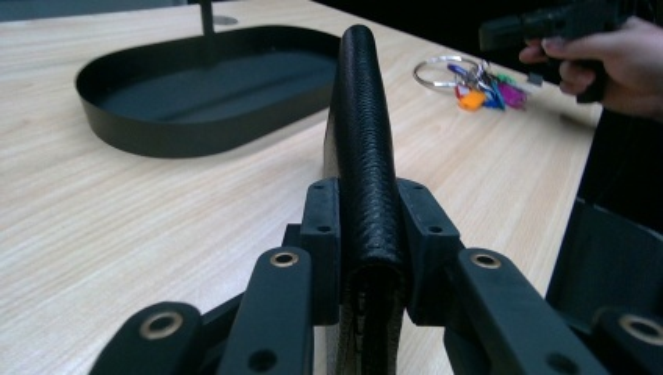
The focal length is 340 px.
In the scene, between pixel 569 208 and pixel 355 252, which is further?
pixel 569 208

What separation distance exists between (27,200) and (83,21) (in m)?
0.352

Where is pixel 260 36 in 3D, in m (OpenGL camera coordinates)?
(-0.089, 0.188, -0.421)

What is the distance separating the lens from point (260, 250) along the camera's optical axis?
0.656ft

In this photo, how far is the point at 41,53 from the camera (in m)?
0.348

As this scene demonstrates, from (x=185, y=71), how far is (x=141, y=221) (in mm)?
217

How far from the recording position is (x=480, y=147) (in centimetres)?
33.0

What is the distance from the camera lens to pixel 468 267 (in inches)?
2.61

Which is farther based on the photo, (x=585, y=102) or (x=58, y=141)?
(x=585, y=102)

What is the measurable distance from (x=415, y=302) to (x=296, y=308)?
0.113 ft

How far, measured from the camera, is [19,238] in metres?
0.182

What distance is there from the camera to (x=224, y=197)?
9.00 inches

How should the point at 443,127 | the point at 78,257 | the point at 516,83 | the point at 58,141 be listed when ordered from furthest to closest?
the point at 516,83 → the point at 443,127 → the point at 58,141 → the point at 78,257

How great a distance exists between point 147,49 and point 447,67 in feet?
1.268

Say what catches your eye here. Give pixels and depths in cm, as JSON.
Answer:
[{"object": "black wallet", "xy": [360, 133], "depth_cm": 12.3}]

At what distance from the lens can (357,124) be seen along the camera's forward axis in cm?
13.1

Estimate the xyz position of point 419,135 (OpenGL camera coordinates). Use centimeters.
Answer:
(8.6, 5.2, -33.2)

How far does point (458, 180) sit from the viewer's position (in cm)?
28.4
